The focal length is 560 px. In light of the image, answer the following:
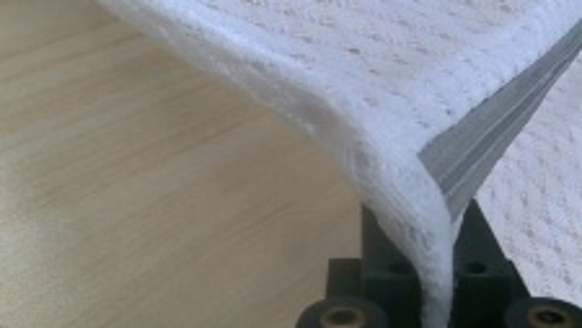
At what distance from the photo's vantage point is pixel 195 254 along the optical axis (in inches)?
5.50

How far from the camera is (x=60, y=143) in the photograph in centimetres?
13.4

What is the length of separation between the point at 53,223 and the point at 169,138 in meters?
0.035

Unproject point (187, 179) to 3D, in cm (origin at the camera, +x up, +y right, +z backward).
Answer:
(-0.4, -2.6, -14.6)

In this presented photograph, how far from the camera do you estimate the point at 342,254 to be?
6.30 inches

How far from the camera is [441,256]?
80mm

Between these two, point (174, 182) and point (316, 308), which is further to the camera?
point (174, 182)

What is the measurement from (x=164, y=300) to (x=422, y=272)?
72 millimetres

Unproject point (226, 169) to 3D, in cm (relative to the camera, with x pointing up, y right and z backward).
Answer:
(-0.2, -1.7, -15.2)

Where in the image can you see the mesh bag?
[329,14]

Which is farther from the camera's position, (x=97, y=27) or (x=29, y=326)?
(x=97, y=27)

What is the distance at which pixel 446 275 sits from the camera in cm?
7.9

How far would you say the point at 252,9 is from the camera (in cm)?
16.1

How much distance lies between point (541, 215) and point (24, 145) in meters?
0.165

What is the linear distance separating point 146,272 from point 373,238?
0.064m

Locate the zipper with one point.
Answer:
(510, 122)

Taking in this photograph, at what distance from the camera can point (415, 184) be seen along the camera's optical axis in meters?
0.084

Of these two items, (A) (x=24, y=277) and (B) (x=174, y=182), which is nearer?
(A) (x=24, y=277)

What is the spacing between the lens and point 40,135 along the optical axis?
133 mm
